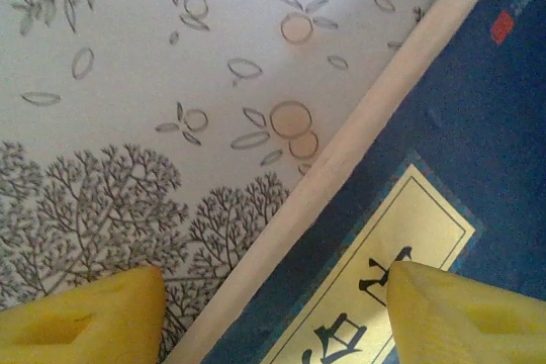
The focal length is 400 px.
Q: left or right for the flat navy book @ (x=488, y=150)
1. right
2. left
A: 1.
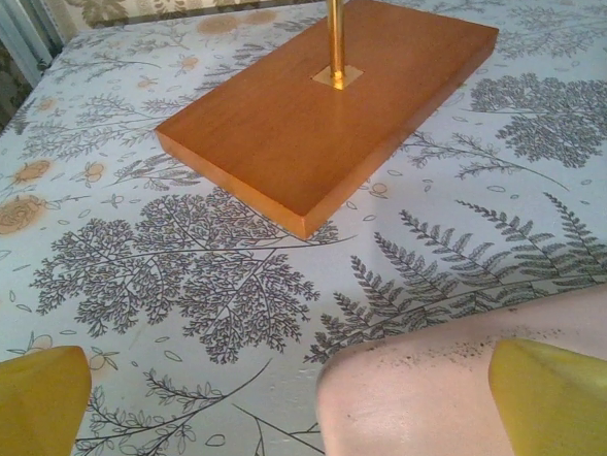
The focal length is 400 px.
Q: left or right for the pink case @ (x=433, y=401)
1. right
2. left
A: 1.
